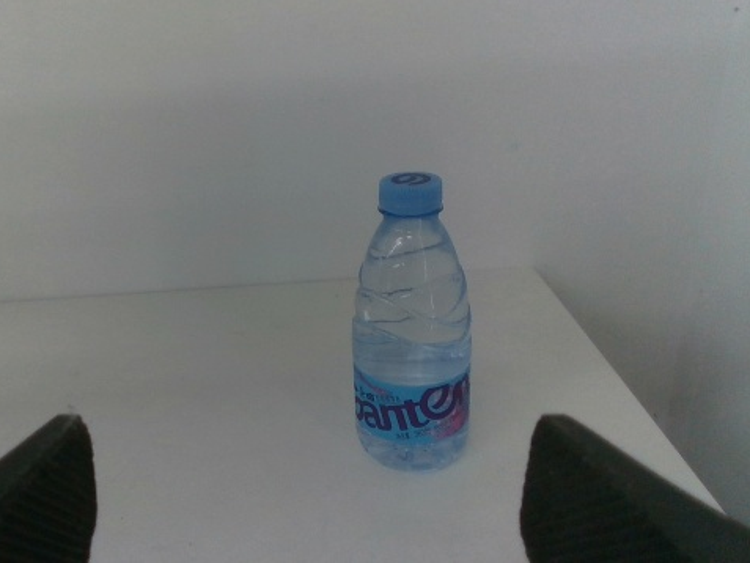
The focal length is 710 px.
I need to move sideways to line up with the bottle at <414, 310>, and the move is 2.6 in to the right.
In this image, the depth of the bottle at <414, 310> is roughly 14.5 in.
